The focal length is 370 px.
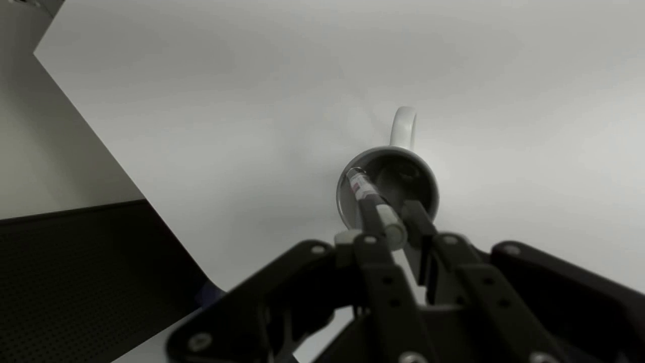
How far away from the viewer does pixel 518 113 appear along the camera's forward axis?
38.1cm

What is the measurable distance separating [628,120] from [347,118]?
0.906ft

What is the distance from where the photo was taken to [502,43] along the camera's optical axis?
0.38m

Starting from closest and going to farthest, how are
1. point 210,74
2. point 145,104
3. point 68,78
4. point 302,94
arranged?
1. point 302,94
2. point 210,74
3. point 145,104
4. point 68,78

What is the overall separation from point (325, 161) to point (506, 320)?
1.231 feet

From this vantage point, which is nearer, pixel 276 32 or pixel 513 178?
pixel 513 178

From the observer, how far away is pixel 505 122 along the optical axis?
1.264 ft

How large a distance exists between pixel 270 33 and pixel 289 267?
41.2cm

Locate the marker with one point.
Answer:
(360, 183)

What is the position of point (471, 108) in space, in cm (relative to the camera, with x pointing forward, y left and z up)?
(39.4, -15.7, 7.9)

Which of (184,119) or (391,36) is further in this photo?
(184,119)

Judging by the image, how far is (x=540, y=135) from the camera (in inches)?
14.81

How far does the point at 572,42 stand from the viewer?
0.36m

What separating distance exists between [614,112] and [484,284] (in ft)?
1.19

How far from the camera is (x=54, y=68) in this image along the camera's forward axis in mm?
579

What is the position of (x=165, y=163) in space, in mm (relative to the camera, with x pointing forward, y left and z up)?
(525, 227, 28)

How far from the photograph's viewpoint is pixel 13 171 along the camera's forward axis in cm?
80.9

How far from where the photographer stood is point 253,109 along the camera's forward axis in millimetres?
475
